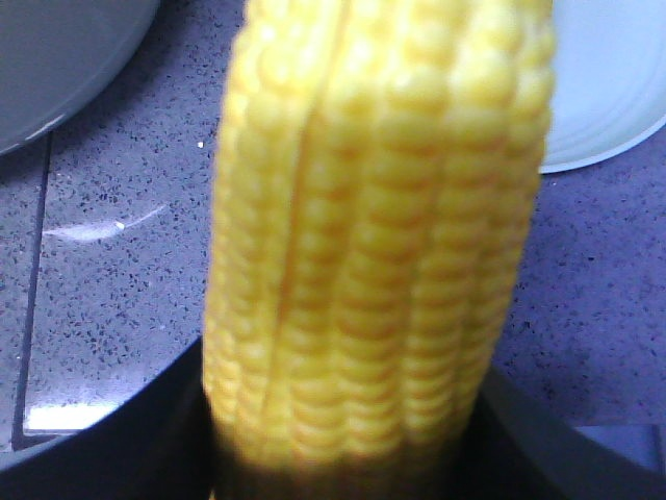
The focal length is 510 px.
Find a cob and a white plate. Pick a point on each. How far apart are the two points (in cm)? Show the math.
Cob: pixel (385, 124), depth ≈ 6.1 cm
White plate: pixel (609, 99), depth ≈ 25.4 cm
Offset in the image plane ≈ 13.9 cm
Depth offset = 25.4 - 6.1 = 19.3 cm
Distance = sqrt(offset in the image plane^2 + depth offset^2) = sqrt(13.9^2 + 19.3^2) = 23.8 cm
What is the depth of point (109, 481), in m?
0.061
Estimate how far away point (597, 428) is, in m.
0.223
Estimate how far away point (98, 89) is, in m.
0.241
